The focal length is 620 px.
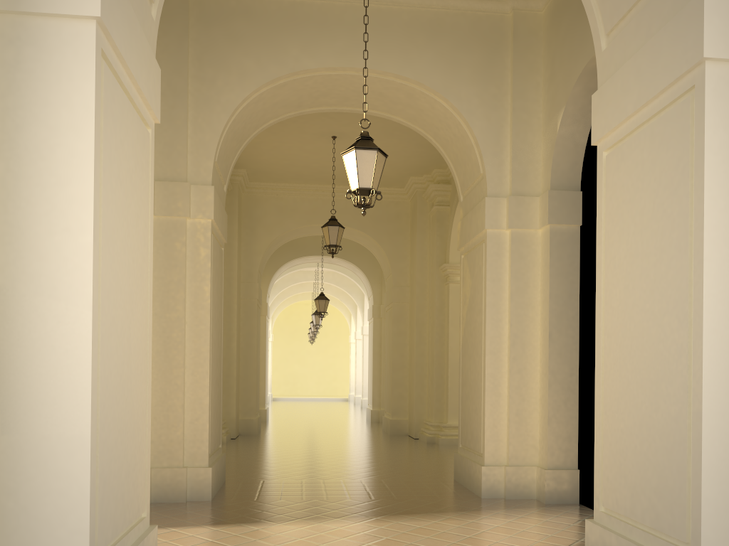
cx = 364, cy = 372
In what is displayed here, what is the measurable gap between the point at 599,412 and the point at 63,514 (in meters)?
4.00

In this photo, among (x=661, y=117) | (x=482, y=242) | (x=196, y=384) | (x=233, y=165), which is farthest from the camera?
(x=233, y=165)

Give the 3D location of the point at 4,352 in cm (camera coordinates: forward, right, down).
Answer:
(340, -196, -11)

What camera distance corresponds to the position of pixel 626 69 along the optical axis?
15.4 feet

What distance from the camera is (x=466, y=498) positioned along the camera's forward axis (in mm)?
8242

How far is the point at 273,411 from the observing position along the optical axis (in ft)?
88.1

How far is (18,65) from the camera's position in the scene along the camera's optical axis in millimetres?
3414

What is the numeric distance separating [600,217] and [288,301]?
109 ft

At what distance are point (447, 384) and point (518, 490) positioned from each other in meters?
6.77

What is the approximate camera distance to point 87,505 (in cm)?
344

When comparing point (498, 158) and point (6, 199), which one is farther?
point (498, 158)

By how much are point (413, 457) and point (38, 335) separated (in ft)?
31.0

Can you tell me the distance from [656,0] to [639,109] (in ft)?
2.33

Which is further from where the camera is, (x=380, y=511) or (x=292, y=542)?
(x=380, y=511)

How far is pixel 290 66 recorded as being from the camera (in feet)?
26.4

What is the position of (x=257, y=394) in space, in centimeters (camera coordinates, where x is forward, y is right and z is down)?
(1688, -290, 61)

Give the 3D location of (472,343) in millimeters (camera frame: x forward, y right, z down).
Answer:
(8944, 1547, -411)

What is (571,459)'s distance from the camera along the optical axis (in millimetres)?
7997

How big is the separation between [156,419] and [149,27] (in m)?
4.56

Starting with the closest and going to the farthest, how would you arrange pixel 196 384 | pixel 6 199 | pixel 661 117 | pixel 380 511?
pixel 6 199, pixel 661 117, pixel 380 511, pixel 196 384

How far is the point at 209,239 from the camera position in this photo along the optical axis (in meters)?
7.93

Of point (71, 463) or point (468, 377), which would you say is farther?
point (468, 377)

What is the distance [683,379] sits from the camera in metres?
4.01
